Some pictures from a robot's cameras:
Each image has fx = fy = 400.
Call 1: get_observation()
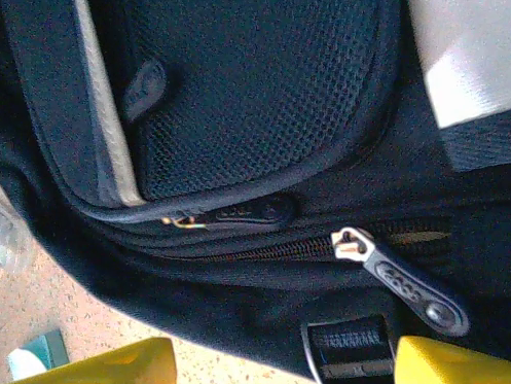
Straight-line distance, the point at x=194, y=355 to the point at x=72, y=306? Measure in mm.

About 129 millimeters

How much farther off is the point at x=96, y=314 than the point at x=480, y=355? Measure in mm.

About 202 millimeters

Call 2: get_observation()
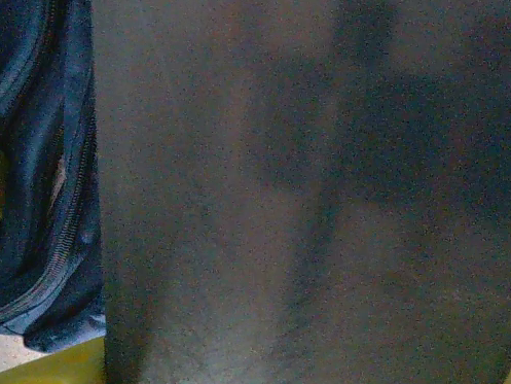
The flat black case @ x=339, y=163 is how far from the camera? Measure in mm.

About 58 millimeters

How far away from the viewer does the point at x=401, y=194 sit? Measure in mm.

About 58 millimeters

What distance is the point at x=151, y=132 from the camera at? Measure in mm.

About 61 millimeters

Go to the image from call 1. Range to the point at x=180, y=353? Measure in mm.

About 224 millimeters

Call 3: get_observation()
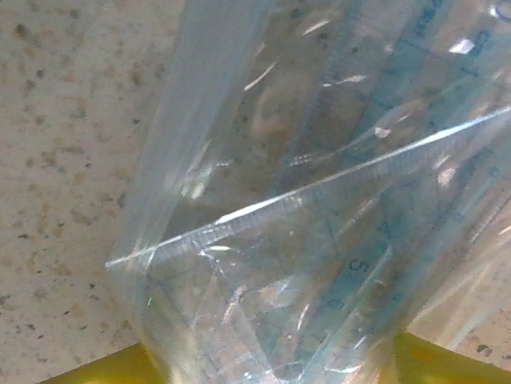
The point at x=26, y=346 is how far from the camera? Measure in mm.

About 102 millimeters

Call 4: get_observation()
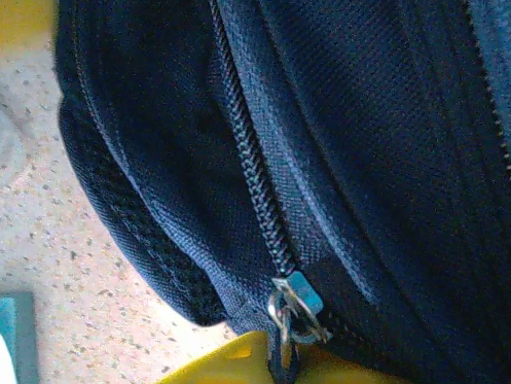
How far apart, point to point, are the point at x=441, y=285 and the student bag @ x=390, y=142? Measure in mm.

About 27 millimeters

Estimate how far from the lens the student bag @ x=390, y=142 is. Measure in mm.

About 72 millimeters

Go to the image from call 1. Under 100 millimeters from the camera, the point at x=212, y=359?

No

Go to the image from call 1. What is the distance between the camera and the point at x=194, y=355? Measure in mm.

About 216 millimeters

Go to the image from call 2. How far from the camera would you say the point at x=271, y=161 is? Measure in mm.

About 59 millimeters

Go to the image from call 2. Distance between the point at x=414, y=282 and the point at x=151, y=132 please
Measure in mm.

About 47 millimeters

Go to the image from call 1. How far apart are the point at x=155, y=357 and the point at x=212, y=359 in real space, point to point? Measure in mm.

About 139 millimeters

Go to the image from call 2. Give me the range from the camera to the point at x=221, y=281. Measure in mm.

About 67 millimeters

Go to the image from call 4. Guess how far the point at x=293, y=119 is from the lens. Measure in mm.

About 72 millimeters

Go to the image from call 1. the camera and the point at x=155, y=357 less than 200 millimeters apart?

Yes

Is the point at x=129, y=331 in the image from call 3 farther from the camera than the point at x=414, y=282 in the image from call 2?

Yes

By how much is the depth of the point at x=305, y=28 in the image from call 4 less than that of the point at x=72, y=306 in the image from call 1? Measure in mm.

222 millimeters

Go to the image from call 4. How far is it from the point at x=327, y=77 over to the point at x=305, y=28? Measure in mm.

About 10 millimeters

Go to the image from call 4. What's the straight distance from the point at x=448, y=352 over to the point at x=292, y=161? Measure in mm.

About 43 millimeters

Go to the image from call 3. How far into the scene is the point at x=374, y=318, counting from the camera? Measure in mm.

About 88 millimeters

